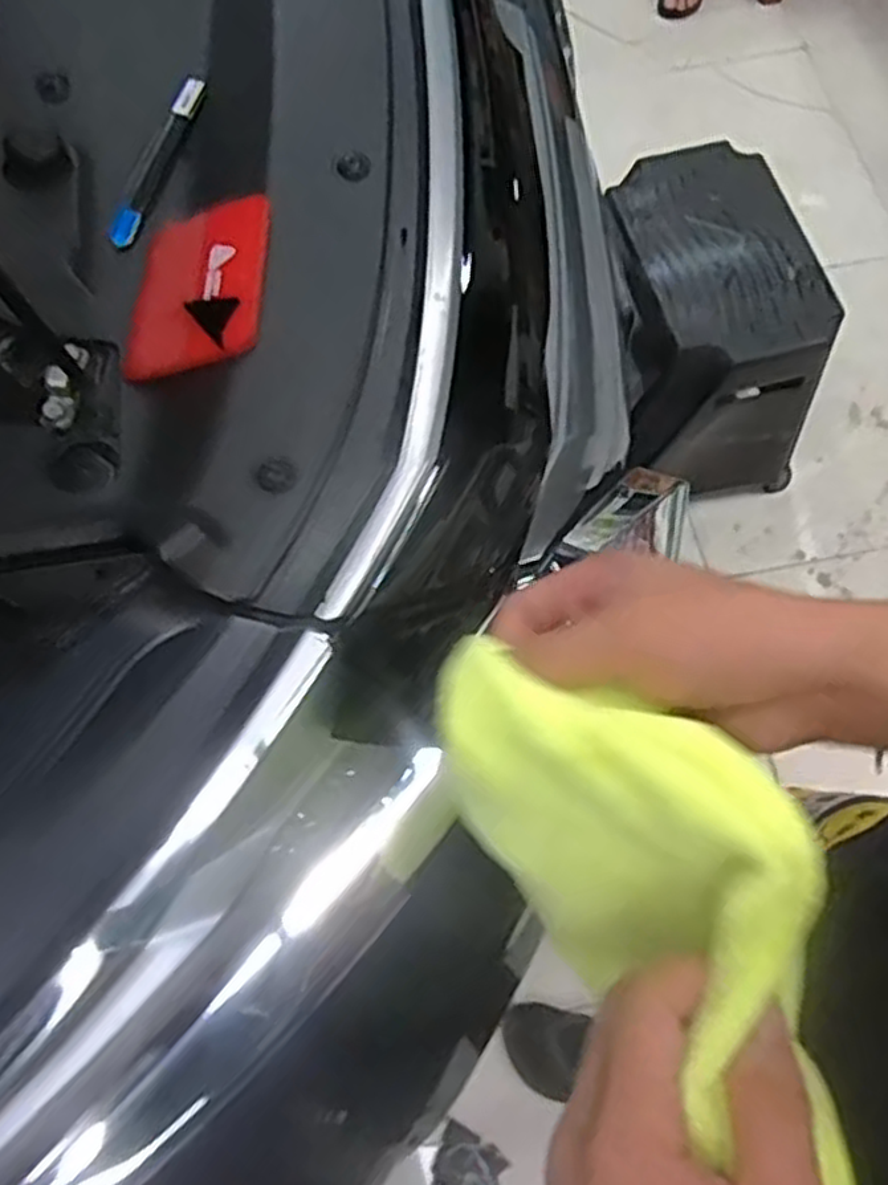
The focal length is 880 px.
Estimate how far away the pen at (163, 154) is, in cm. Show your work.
Edge pixels: (198, 78), (115, 247)
True size parallel to the image plane ≈ 10.9 cm
Size in the image = √((198 - 115)² + (247 - 78)²) = 188 px
Distance = focal length · true size / size in the image = 880 · 10.9 / 188 = 51.0 cm
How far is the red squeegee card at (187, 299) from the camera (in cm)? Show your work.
Edge pixels: (264, 195), (129, 382)
True size parallel to the image plane ≈ 11.8 cm
Size in the image = √((264 - 129)² + (382 - 195)²) = 231 px
Distance = focal length · true size / size in the image = 880 · 11.8 / 231 = 45.0 cm
